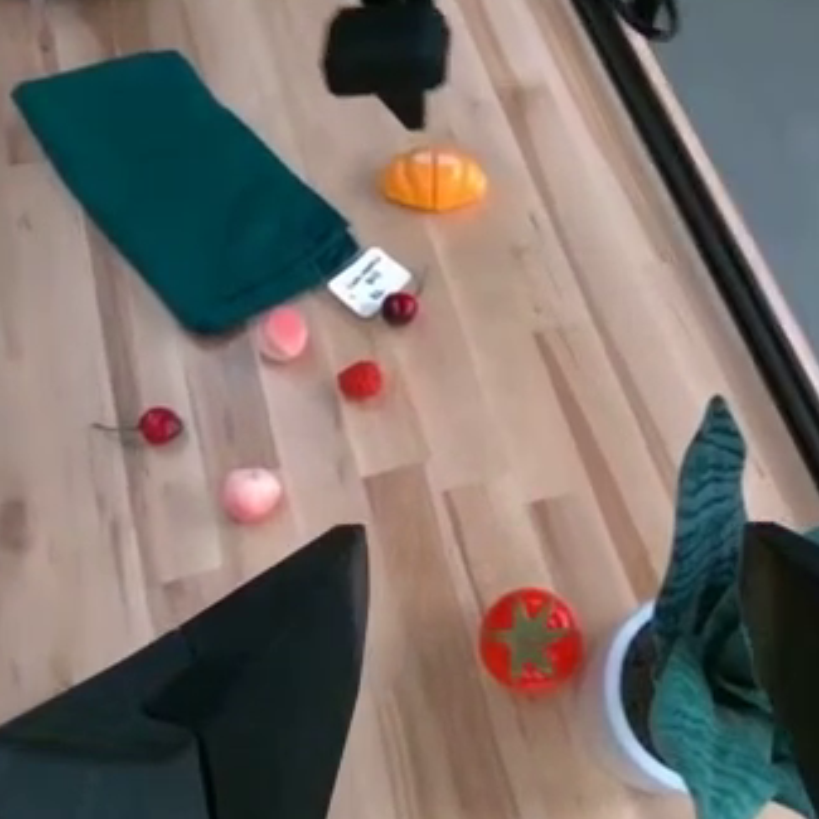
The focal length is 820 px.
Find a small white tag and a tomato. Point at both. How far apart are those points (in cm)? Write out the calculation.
Small white tag: pixel (374, 278), depth ≈ 55.0 cm
Tomato: pixel (530, 643), depth ≈ 42.1 cm
Gap in the image plane ≈ 23.2 cm
Depth gap = 55.0 - 42.1 = 12.9 cm
Distance = √(gap in the image plane² + depth gap²) = √(23.2² + 12.9²) = 26.5 cm
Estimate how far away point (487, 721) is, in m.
0.45
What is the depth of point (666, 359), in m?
0.56
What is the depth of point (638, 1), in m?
0.69
